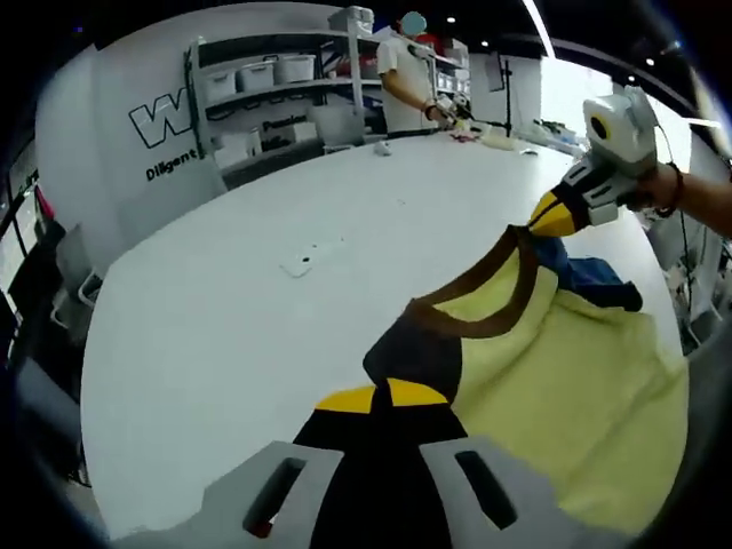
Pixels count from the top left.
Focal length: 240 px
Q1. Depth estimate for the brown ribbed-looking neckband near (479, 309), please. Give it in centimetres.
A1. 16.4 cm

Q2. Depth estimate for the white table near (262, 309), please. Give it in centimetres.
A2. 25.8 cm

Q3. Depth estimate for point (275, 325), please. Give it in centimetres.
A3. 23.9 cm

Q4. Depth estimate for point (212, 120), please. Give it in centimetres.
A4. 156.3 cm

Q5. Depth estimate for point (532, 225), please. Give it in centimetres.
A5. 19.9 cm

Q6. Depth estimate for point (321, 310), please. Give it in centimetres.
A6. 25.1 cm

